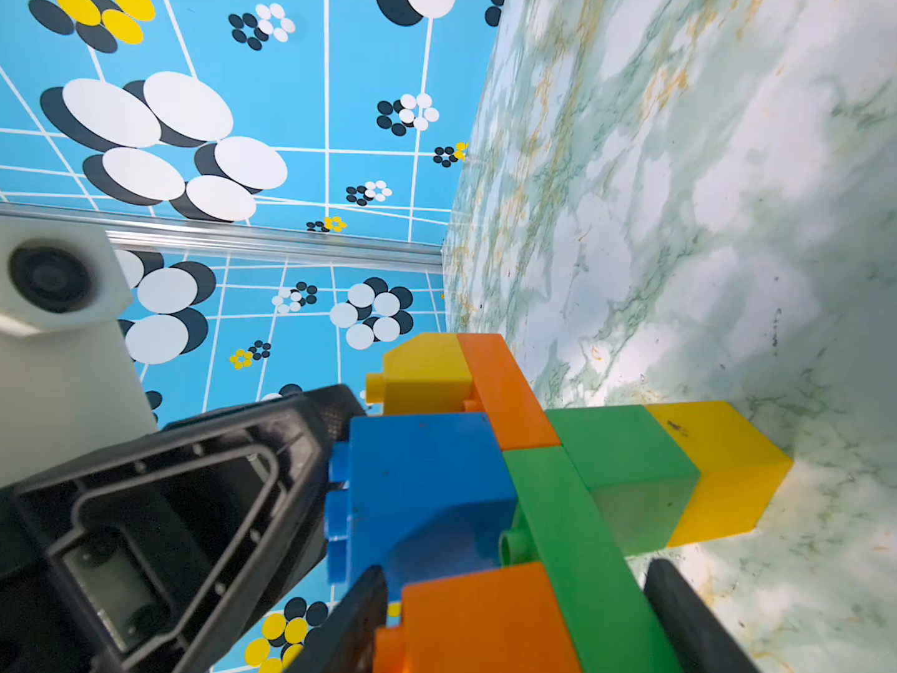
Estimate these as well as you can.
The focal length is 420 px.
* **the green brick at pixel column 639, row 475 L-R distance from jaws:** right 3.6 cm
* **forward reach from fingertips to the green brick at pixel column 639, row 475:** 2.4 cm
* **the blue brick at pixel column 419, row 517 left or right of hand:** left
